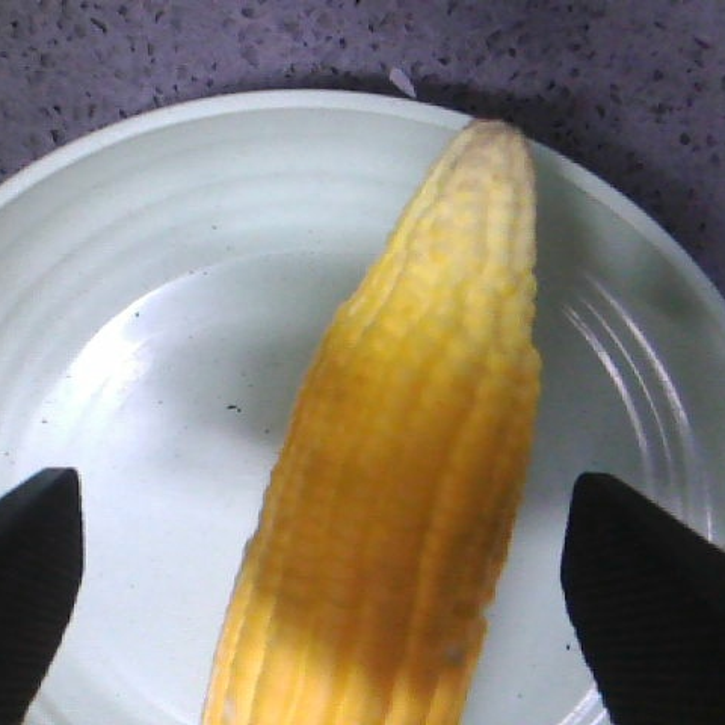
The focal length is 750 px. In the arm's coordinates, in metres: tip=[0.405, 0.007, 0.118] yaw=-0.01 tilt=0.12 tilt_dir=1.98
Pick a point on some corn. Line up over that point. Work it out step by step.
Corn: pixel (378, 547)
Going straight down, the gripper lands at: (333, 526)
Gap right in the image ≈ 0.007 m
Gap up in the image ≈ -0.001 m
Image right, in the arm's axes = (cos(yaw), sin(yaw)) = (cos(-0.01), sin(-0.01)) = (1.000, -0.010)
Image up, in the arm's axes = (-sin(yaw), cos(yaw)) = (0.010, 1.000)
Move = gap right × image right + gap up × image up = 0.007 × (1.000, -0.010) + (-0.001) × (0.010, 1.000) = (0.007, -0.001) m
Goal = tip + move = (0.405, 0.007) + (0.007, -0.001) = (0.412, 0.006) m
Length of the move = √(0.007² + (-0.001)²) = 0.007 m
Lined up before the move (within 0.02 m)? 0.007 < 0.02, so yes
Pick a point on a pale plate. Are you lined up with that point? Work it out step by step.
Pale plate: pixel (115, 320)
Going straight down, the gripper lands at: (333, 526)
Gap right in the image ≈ -0.051 m
Gap up in the image ≈ 0.018 m
Image right, in the arm's axes = (cos(yaw), sin(yaw)) = (cos(-0.01), sin(-0.01)) = (1.000, -0.010)
Image up, in the arm's axes = (-sin(yaw), cos(yaw)) = (0.010, 1.000)
Move = gap right × image right + gap up × image up = -0.051 × (1.000, -0.010) + 0.018 × (0.010, 1.000) = (-0.051, 0.019) m
Goal = tip + move = (0.405, 0.007) + (-0.051, 0.019) = (0.354, 0.026) m
Length of the move = √((-0.051)² + 0.019²) = 0.054 m
Lined up (within 0.02 m)? 0.054 ≥ 0.02, so no
